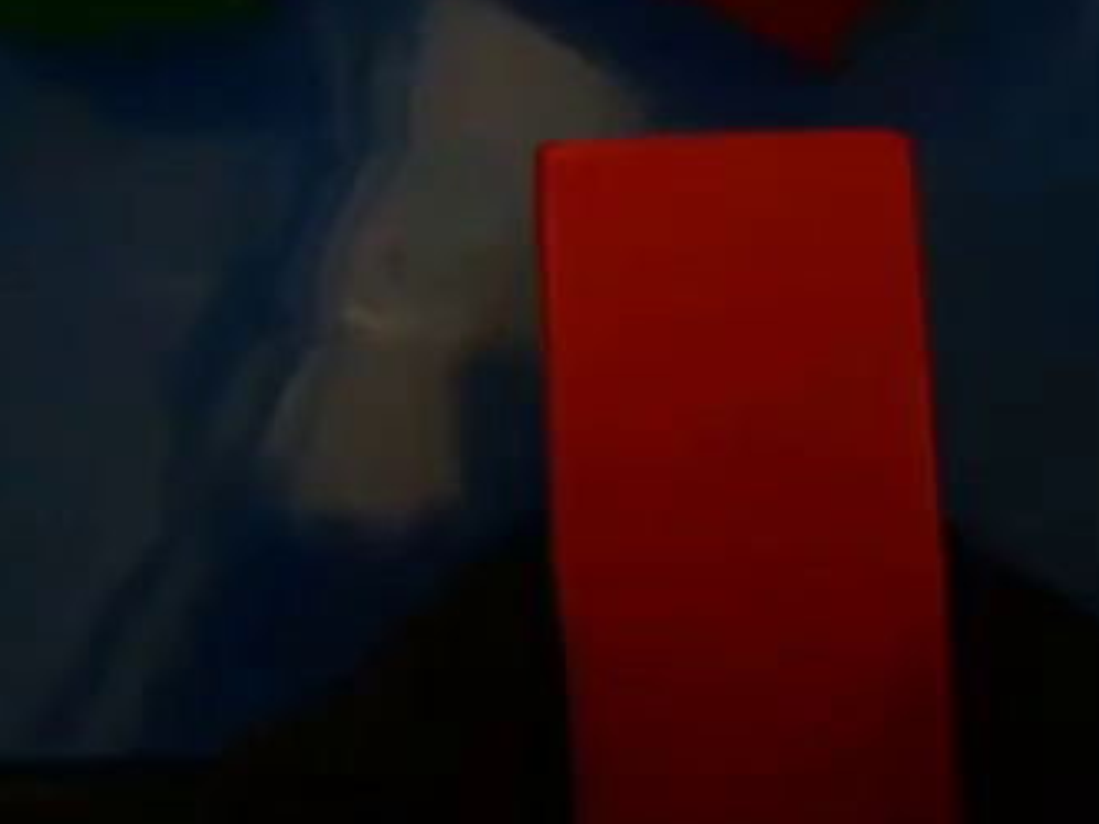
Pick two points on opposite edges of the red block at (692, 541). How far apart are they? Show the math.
Actual size ≈ 2.9 cm
Edges: (549, 551), (939, 525)
Apparent size = √((939 − 549)² + (551 − 525)²) = 391 px
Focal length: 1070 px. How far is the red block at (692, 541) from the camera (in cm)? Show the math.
Depth = focal length × actual size / apparent size = 1070 × 2.9 / 391 = 7.9 cm
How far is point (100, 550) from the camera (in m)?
0.113
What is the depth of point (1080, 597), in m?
0.113
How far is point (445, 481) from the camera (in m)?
0.114
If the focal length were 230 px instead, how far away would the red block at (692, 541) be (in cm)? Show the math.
Depth = focal length × actual size / apparent size = 230 × 2.9 / 391 = 1.7 cm
